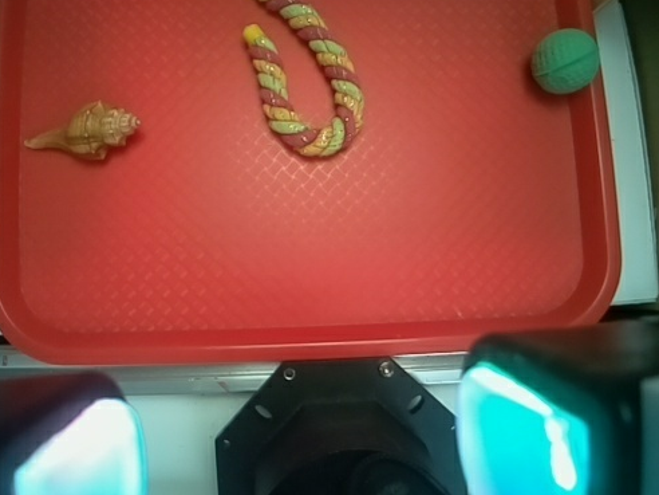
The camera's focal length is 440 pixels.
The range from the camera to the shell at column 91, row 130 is 24.6 cm.
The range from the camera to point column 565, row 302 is 28.8 cm.
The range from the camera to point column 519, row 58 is 29.5 cm.
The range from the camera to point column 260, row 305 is 27.5 cm.
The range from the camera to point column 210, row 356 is 26.1 cm.
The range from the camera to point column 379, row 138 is 28.4 cm.
